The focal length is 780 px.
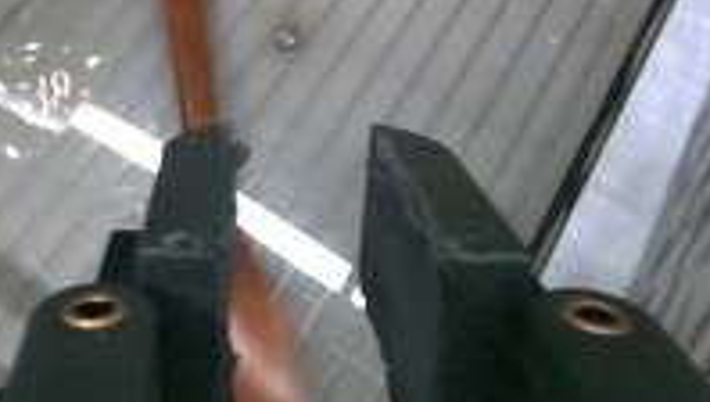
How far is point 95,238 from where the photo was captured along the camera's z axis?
18.9 cm

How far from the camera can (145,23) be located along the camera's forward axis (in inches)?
8.42

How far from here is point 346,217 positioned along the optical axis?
19.8 cm

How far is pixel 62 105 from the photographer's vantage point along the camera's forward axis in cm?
20.2

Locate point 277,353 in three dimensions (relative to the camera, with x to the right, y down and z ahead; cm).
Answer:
(-1.8, 3.4, 18.1)

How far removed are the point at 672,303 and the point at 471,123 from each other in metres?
0.069

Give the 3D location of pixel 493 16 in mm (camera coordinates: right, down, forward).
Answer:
(38, -52, 225)

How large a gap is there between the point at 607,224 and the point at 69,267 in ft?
0.436

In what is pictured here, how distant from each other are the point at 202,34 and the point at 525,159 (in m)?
0.092

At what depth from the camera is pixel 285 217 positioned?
0.196 m

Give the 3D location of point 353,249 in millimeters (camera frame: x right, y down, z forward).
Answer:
(-1, 12, 195)

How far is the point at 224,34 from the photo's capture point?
215mm

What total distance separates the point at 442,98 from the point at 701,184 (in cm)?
6.3

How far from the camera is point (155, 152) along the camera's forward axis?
0.199 metres

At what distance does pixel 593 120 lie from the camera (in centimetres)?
21.4

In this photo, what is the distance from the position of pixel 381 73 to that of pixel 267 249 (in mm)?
59

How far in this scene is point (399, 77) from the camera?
215 mm

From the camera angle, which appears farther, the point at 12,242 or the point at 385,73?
the point at 385,73

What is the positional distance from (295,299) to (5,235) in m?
0.075
